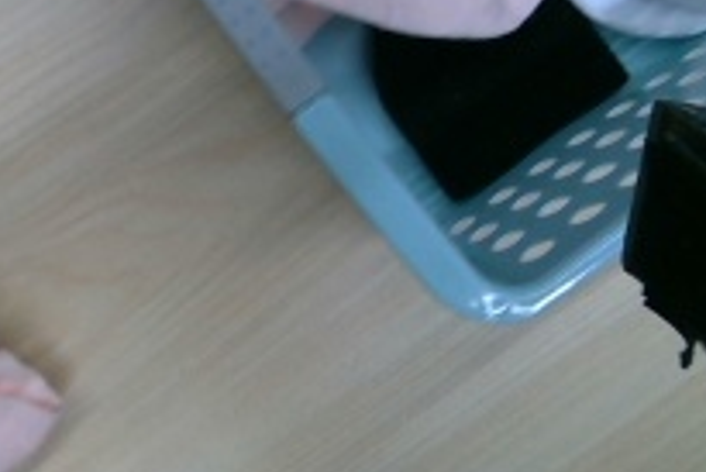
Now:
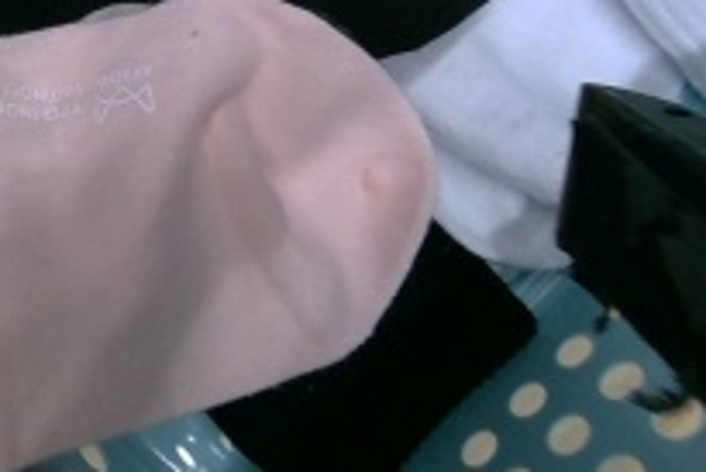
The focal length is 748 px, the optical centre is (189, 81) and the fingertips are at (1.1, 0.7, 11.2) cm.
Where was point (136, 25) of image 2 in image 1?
out of view
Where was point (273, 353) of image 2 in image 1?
[457, 11]
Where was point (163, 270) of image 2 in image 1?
out of view
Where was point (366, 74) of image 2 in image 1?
out of view
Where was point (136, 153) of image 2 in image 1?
out of view
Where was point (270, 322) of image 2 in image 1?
out of view
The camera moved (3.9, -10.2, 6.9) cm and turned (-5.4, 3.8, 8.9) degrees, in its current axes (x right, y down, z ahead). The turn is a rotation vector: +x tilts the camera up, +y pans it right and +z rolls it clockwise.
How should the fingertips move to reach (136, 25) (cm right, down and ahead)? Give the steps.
Same point in image 1: out of view, so can't triangulate
Depth by eye ≈ 14.3 cm
Right of the camera = (x − centre x) × depth ÷ focal length = (136 − 189) × 14.3 ÷ 748 = -1.0 cm
Down from the camera = (y − centre y) × depth ÷ focal length = (25 − 81) × 14.3 ÷ 748 = -1.1 cm
Offset = (right, down, depth) − fingertips = (-1.0, -1.1, 14.3) − (1.1, 0.7, 11.2) = (-2.1, -1.8, 3.1) cm
Between the fingers? no
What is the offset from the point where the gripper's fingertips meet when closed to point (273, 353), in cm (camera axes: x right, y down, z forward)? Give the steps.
Same point in image 1: (457, 11)
Lens distortion: small
Corrected for the turn = (457, 11) rotated by (5.4, -3.8, -8.9) degrees = (387, -95)
Parallax in y = -95 − 353 = -448 px
Pixels from centre = -95 − 81 = -176 px
Depth = (focal length × move down − pixels from centre × move ahead) ÷ parallax = (748 × (-10.2) − (-176) × 6.9) ÷ (-448) = (-7629.6 − (-1214.4)) ÷ (-448) = -6415.2 ÷ (-448) = 14.3 cm
Right of the camera = (x − centre x) × depth ÷ focal length = (273 − 189) × 14.3 ÷ 748 = 1.6 cm
Down from the camera = (y − centre y) × depth ÷ focal length = (353 − 81) × 14.3 ÷ 748 = 5.2 cm
Offset = (right, down, depth) − fingertips = (1.6, 5.2, 14.3) − (1.1, 0.7, 11.2) = (0.5, 4.5, 3.1) cm
Between the fingers? no
